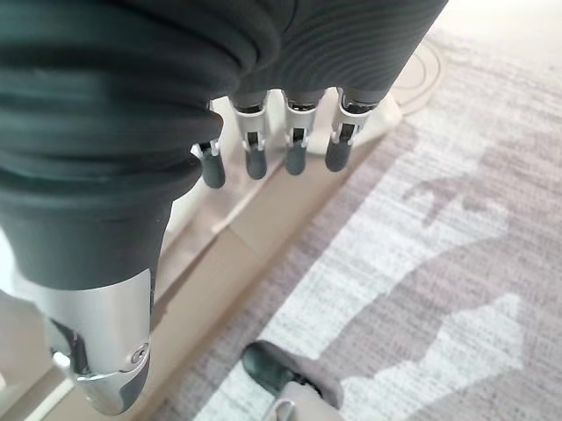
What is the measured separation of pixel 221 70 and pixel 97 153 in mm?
31

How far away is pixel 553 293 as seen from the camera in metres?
0.496

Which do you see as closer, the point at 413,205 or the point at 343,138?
the point at 343,138

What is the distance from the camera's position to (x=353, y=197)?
1.976 ft

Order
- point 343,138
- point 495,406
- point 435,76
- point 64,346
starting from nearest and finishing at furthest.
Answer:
point 64,346, point 343,138, point 495,406, point 435,76

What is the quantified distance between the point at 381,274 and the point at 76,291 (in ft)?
1.840

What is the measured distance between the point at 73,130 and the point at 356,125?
0.128 m

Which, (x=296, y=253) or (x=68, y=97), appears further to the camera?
(x=296, y=253)

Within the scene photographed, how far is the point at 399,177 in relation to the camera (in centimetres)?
60.1

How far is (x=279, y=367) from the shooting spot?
50.6cm

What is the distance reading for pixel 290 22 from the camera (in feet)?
0.216

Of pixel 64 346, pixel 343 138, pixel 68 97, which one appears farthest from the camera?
pixel 343 138

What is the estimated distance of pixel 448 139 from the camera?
609 millimetres

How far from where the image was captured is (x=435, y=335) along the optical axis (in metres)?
0.505

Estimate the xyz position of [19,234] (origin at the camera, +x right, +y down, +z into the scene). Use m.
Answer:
(-0.051, 0.002, 0.057)

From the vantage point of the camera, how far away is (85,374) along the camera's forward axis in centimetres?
7.2

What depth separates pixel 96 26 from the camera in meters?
0.044

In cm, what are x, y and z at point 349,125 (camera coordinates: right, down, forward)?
(4.2, -5.1, 14.5)

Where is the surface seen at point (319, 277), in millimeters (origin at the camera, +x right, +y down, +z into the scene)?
(105, 110, 566)

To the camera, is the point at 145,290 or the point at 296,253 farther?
the point at 296,253

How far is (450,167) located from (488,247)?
0.591ft

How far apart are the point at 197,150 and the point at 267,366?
0.469 meters

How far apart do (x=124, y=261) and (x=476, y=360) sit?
2.033 feet
